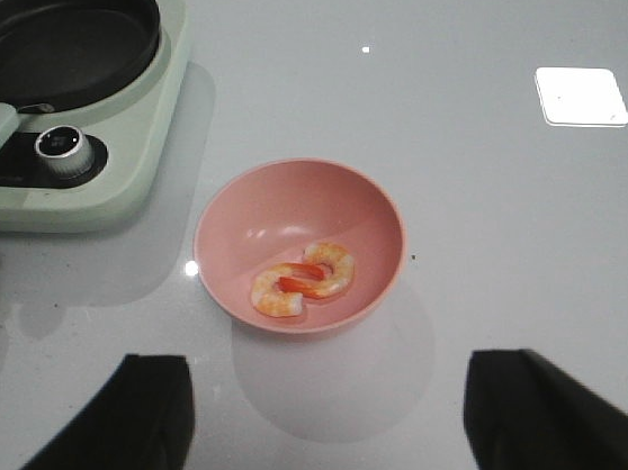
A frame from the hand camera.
What should the robot do to move the pink bowl at (287, 205) to where the shrimp at (332, 255) is? Give the distances along the camera's left/right, up/down and forward/back.
right: 0.033 m / down: 0.037 m / back: 0.005 m
Is the pink bowl at (287, 205) too broad to fit between fingers with a 0.33 m opening? Yes or no?
no
